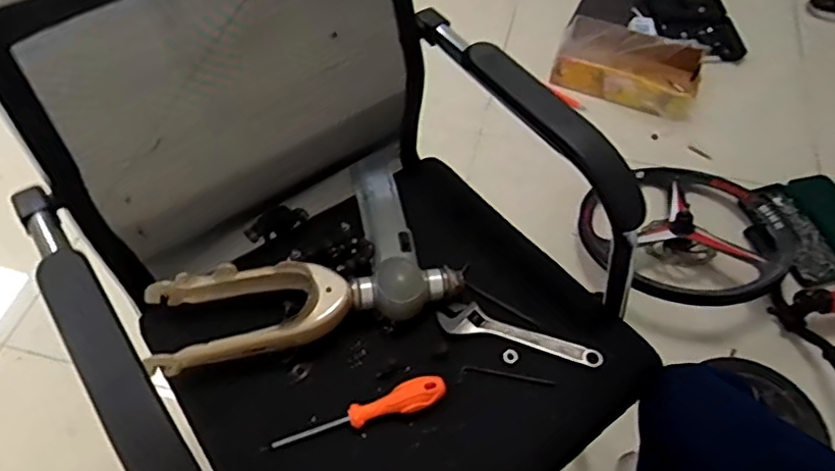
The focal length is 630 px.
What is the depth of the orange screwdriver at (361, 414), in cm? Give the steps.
Edge pixels: (274, 449), (442, 377)
Physical size across the view ≈ 19.5 cm
Apparent size = √((442 − 274)² + (449 − 377)²) = 183 px
Depth = focal length × physical size ÷ apparent size = 630 × 19.5 ÷ 183 = 67.1 cm
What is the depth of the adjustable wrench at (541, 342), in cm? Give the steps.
Edge pixels: (436, 314), (601, 354)
Physical size across the view ≈ 19.9 cm
Apparent size = √((601 − 436)² + (354 − 314)²) = 170 px
Depth = focal length × physical size ÷ apparent size = 630 × 19.9 ÷ 170 = 73.7 cm
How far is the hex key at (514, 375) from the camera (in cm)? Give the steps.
Edge pixels: (462, 367), (555, 383)
Physical size across the view ≈ 10.6 cm
Apparent size = √((555 − 462)² + (383 − 367)²) = 94 px
Depth = focal length × physical size ÷ apparent size = 630 × 10.6 ÷ 94 = 71.0 cm
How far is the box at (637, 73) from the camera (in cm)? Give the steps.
Edge pixels: (558, 49), (698, 86)
Physical size across the view ≈ 37.4 cm
Apparent size = √((698 − 558)² + (86 − 49)²) = 145 px
Depth = focal length × physical size ÷ apparent size = 630 × 37.4 ÷ 145 = 162.5 cm
